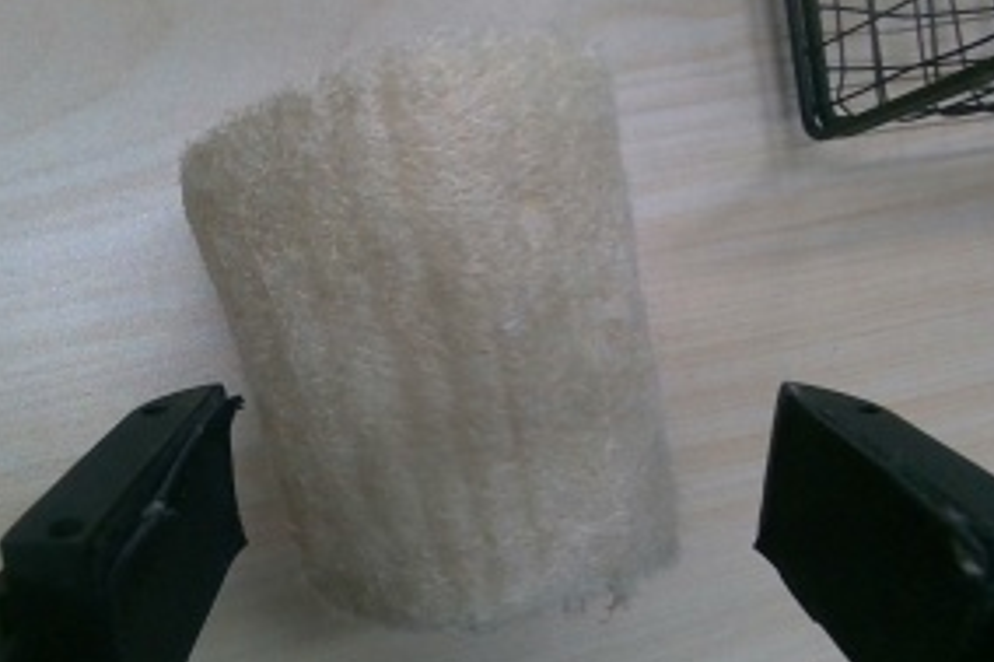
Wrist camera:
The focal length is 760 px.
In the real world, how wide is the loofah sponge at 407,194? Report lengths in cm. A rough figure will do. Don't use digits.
Six centimetres.
